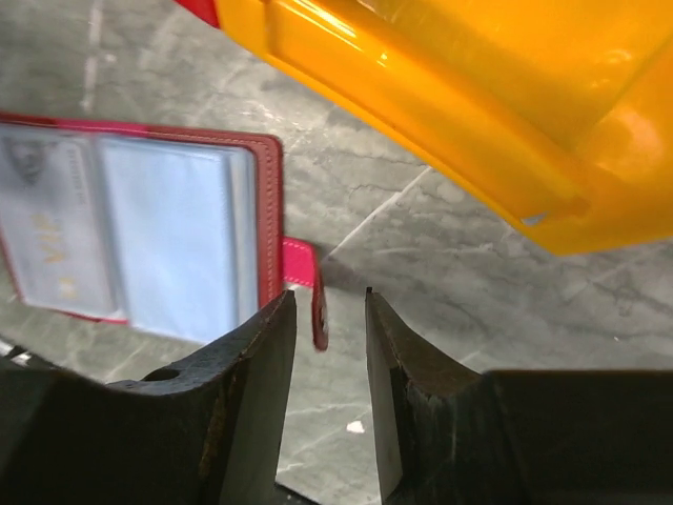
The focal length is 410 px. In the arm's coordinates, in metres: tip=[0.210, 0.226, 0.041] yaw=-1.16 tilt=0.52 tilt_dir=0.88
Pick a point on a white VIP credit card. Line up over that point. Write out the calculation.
White VIP credit card: at (49, 228)
Where the gripper would land: (350, 265)
Error right in the image ≈ -0.147 m
Error up in the image ≈ 0.007 m
Image right, in the arm's axes = (cos(yaw), sin(yaw)) = (cos(-1.16), sin(-1.16)) = (0.399, -0.917)
Image up, in the arm's axes = (-sin(yaw), cos(yaw)) = (0.917, 0.399)
Move = error right * image right + error up * image up = -0.147 * (0.399, -0.917) + 0.007 * (0.917, 0.399) = (-0.052, 0.138) m
Goal = tip + move = (0.210, 0.226) + (-0.052, 0.138) = (0.158, 0.364) m
Distance to move = sqrt((-0.052)^2 + 0.138^2) = 0.147 m
Lined up before the move (within 0.02 m)? 0.147 >= 0.02, so no
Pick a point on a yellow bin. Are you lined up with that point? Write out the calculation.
Yellow bin: at (533, 100)
Where the gripper would land: (350, 265)
Error right in the image ≈ 0.061 m
Error up in the image ≈ 0.067 m
Image right, in the arm's axes = (cos(yaw), sin(yaw)) = (cos(-1.16), sin(-1.16)) = (0.399, -0.917)
Image up, in the arm's axes = (-sin(yaw), cos(yaw)) = (0.917, 0.399)
Move = error right * image right + error up * image up = 0.061 * (0.399, -0.917) + 0.067 * (0.917, 0.399) = (0.086, -0.029) m
Goal = tip + move = (0.210, 0.226) + (0.086, -0.029) = (0.296, 0.197) m
Distance to move = sqrt(0.086^2 + (-0.029)^2) = 0.091 m
Lined up (within 0.02 m)? 0.091 >= 0.02, so no
